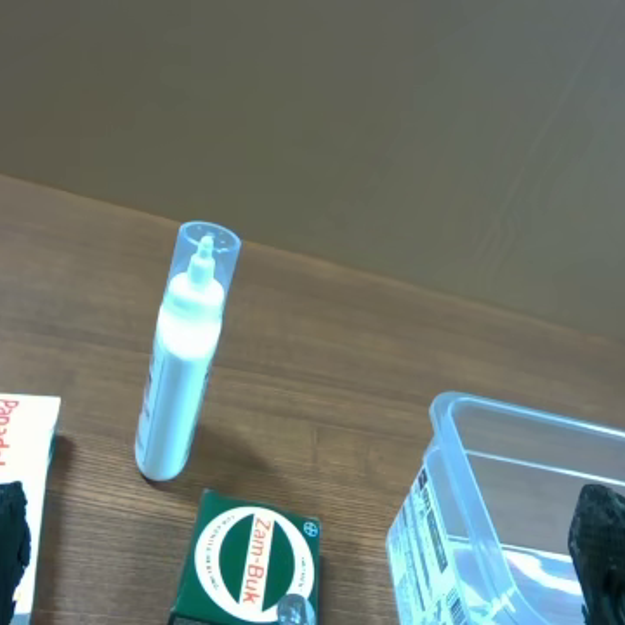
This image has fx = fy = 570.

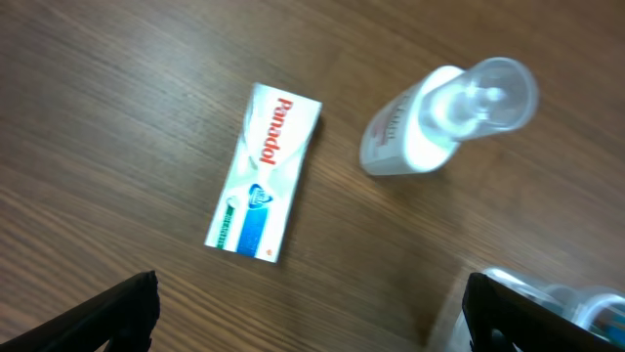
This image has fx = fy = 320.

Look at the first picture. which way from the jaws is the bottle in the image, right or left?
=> Left
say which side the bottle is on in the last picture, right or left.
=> Right
